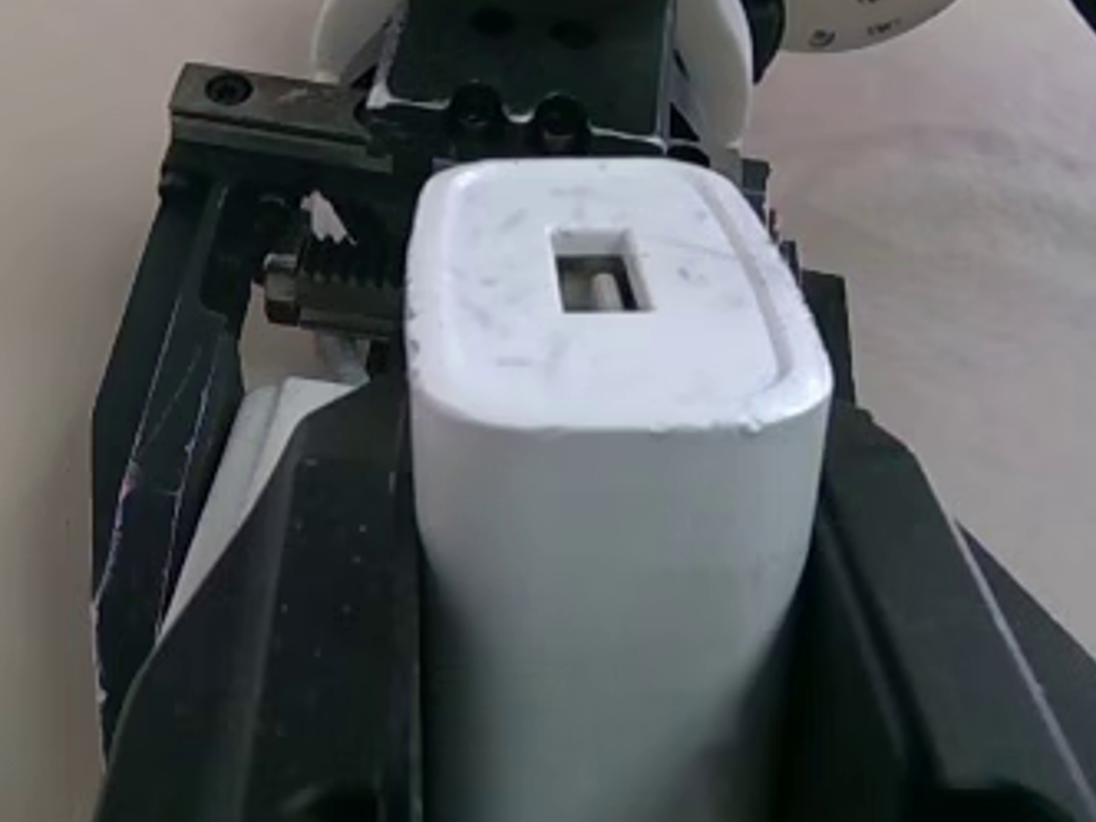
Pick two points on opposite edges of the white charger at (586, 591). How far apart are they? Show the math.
True span ≈ 2.0 cm
Edges: (429, 595), (795, 586)
Span in pixels = √((795 - 429)² + (595 - 586)²) = 366 px
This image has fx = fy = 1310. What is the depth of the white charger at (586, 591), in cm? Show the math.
Distance = focal length · true span / span in pixels = 1310 · 2.0 / 366 = 7.2 cm
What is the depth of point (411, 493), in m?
0.076
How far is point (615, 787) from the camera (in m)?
0.072
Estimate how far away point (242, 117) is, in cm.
17.8
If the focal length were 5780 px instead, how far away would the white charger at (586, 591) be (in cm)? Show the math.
Distance = focal length · true span / span in pixels = 5780 · 2.0 / 366 = 31.6 cm
